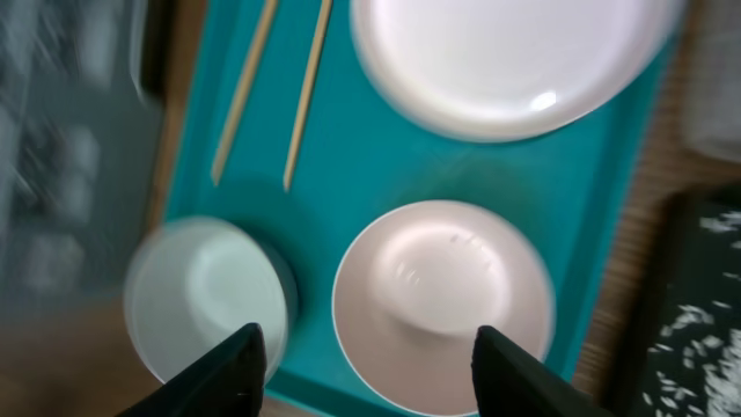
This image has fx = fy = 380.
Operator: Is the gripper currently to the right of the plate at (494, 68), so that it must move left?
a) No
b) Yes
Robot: a
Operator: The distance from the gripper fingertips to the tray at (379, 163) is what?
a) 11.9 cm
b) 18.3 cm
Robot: b
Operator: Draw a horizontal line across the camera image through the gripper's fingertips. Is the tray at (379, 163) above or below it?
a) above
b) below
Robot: a
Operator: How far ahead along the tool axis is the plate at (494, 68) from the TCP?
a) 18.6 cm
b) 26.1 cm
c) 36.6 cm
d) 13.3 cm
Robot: a
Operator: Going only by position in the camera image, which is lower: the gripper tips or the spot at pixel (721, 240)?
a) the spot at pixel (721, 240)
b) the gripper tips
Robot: b
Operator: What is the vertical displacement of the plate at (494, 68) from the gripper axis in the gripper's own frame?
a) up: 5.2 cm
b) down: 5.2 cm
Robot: a
